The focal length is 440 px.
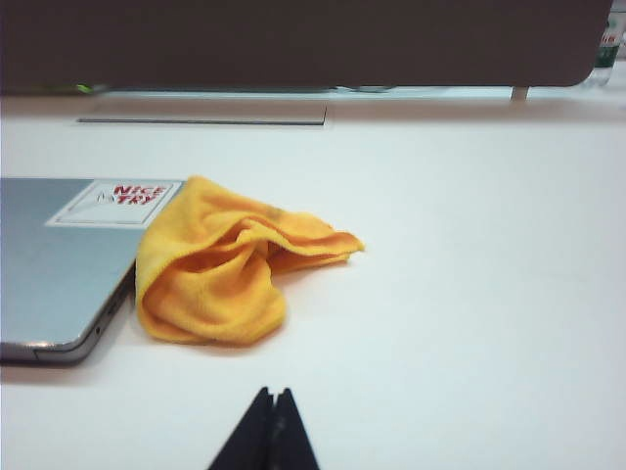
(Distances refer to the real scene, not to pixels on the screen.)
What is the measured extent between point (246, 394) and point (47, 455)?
0.105 m

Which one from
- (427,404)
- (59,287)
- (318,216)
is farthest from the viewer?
(318,216)

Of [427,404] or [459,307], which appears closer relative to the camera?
[427,404]

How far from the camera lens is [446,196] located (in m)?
0.455

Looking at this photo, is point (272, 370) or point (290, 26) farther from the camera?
point (290, 26)

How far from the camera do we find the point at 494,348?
285 millimetres

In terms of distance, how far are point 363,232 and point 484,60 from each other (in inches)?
17.57

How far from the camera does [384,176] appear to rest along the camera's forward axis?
1.629 ft

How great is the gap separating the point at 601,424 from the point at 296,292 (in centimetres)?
20.2

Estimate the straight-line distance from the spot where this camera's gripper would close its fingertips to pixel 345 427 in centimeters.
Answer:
16.1

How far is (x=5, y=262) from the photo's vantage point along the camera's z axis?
337 mm

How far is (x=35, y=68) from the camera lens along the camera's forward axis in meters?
0.751

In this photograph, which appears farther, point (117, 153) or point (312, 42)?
point (312, 42)

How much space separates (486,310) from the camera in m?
0.314

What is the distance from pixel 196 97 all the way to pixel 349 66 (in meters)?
0.266

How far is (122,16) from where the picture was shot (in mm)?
688

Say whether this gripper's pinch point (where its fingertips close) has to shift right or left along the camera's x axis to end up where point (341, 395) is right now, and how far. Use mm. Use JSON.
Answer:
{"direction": "right", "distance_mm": 22}

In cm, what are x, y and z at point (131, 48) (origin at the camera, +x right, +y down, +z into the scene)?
(-30.0, -29.7, 71.8)

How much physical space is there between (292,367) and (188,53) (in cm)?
60.8

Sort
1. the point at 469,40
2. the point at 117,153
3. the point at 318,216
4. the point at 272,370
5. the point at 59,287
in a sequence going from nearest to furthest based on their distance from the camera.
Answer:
the point at 272,370 < the point at 59,287 < the point at 318,216 < the point at 117,153 < the point at 469,40

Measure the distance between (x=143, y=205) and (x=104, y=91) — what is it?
493 millimetres

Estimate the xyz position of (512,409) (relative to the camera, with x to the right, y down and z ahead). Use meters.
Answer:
(0.107, 0.098, 0.248)

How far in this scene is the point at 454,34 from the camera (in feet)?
2.193

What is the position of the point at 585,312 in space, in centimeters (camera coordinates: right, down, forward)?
(18.6, 5.5, 31.1)

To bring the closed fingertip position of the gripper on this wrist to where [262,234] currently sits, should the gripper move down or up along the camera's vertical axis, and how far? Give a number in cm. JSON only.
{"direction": "up", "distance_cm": 3.7}

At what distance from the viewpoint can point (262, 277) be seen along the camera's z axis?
0.315 metres

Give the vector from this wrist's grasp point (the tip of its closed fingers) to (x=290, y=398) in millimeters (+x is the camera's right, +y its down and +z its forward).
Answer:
(-7, 56, 156)
